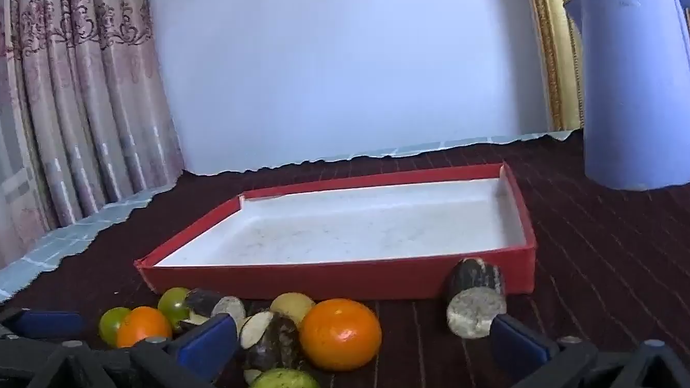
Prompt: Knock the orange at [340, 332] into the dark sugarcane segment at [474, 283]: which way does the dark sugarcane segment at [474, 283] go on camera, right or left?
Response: Right.

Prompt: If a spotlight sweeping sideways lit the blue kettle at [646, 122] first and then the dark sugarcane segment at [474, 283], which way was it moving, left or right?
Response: Left.

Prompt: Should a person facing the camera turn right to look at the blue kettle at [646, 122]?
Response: No.

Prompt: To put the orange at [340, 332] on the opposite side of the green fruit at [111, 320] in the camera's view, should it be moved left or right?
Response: Left.

